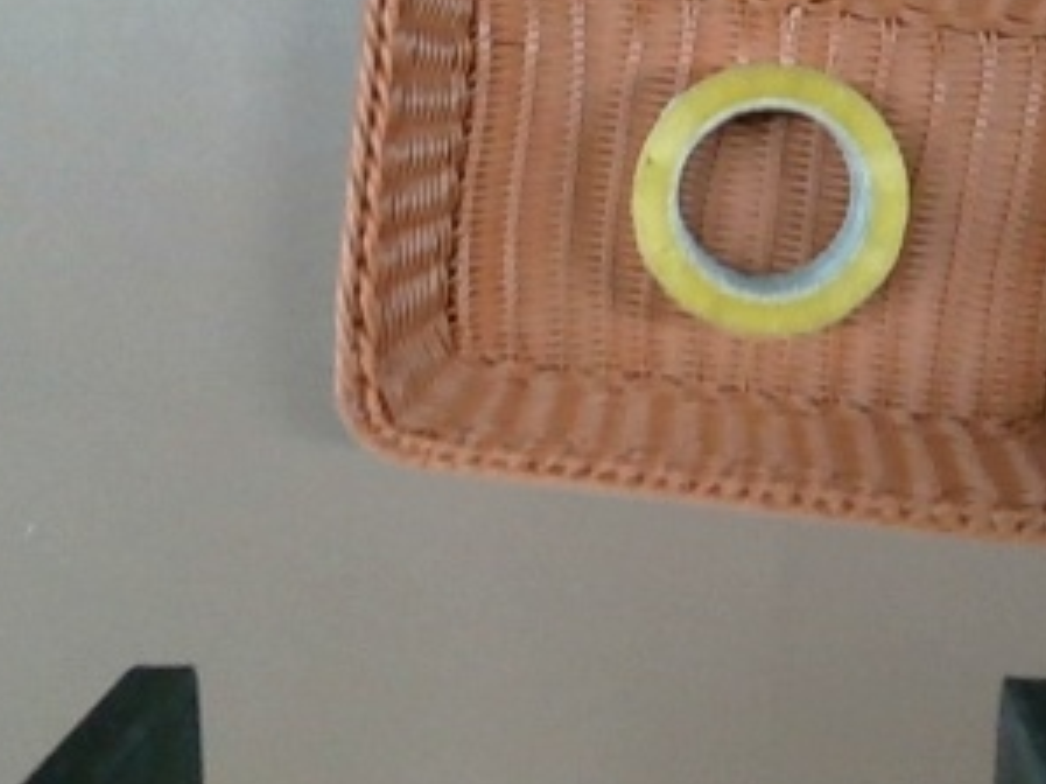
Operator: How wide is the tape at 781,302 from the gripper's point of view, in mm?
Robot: roughly 113 mm
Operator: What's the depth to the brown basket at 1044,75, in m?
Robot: roughly 0.599 m
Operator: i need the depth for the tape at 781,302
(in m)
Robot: roughly 0.561 m
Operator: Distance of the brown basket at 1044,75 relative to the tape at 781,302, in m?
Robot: roughly 0.159 m
